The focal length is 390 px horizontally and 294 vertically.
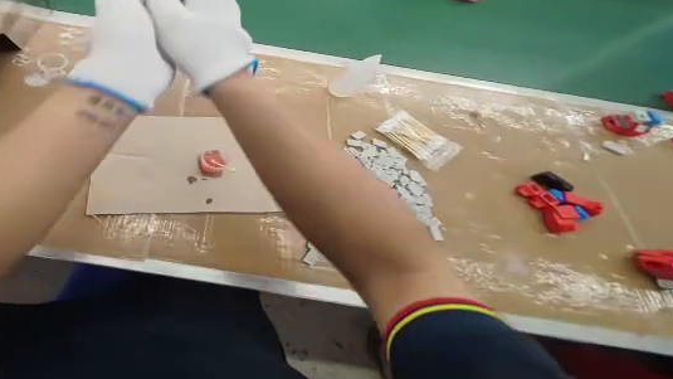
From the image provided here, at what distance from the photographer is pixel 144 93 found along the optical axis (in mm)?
238

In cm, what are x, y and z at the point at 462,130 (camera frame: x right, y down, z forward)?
(17.1, -11.7, 65.8)

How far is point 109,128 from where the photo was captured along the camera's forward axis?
0.737ft

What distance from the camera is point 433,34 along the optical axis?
50.14 inches

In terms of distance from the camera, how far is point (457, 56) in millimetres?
1432

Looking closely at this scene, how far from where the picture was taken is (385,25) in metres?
1.194

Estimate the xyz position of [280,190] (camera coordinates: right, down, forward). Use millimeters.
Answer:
(-39, 3, 314)

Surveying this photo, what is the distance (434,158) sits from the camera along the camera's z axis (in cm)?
59.9

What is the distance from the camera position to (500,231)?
0.617 meters

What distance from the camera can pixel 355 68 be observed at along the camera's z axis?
53.4 centimetres

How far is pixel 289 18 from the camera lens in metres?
1.101

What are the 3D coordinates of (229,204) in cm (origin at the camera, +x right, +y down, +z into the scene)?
(-11.3, 2.8, 45.9)
